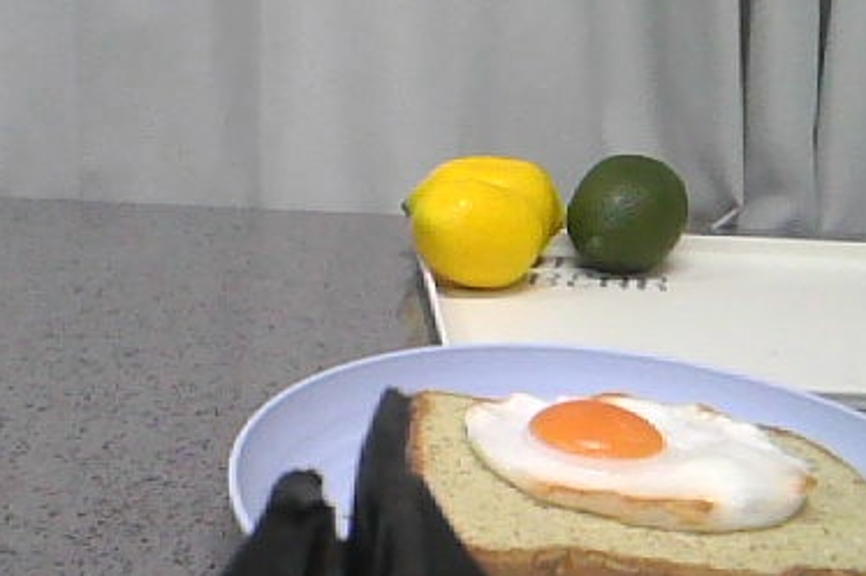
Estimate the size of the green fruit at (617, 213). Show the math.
True size ≈ 6.6 cm
Opposite edges: (568, 213), (686, 213)
Size in pixels = 686 − 568 = 118 px
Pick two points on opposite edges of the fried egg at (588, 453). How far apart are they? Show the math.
True size ≈ 10.0 cm
Opposite edges: (467, 437), (812, 484)
Size in pixels = √((812 − 467)² + (484 − 437)²) = 348 px
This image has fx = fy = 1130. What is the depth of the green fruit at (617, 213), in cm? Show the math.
Depth = focal length × true size / size in pixels = 1130 × 6.6 / 118 = 63.2 cm
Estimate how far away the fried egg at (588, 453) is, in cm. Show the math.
Depth = focal length × true size / size in pixels = 1130 × 10.0 / 348 = 32.5 cm
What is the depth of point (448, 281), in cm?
60.6
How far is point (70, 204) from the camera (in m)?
0.774
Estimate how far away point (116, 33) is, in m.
0.750
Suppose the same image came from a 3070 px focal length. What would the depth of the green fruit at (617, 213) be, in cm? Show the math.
Depth = focal length × true size / size in pixels = 3070 × 6.6 / 118 = 171.7 cm
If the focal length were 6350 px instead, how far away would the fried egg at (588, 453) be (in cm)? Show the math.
Depth = focal length × true size / size in pixels = 6350 × 10.0 / 348 = 182.5 cm
